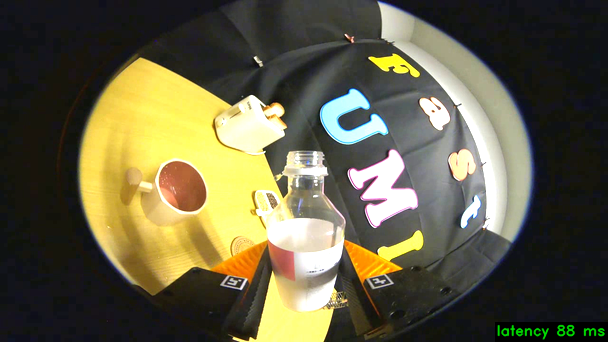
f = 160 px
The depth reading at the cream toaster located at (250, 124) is 39.0 centimeters.
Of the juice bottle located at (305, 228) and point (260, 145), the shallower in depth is the juice bottle located at (305, 228).
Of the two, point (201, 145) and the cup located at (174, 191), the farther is point (201, 145).
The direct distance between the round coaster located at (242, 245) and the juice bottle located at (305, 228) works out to 27.2 centimeters.
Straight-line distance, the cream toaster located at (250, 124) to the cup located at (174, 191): 29.6 centimeters.
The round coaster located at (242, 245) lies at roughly 28.7 centimeters from the camera.
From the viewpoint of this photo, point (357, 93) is 69.0 centimeters away.
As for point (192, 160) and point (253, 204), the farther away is point (253, 204).
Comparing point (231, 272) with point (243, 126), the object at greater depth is point (243, 126).
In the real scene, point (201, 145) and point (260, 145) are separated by 22.5 centimeters, point to point.
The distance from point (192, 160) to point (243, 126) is 17.8 centimeters.
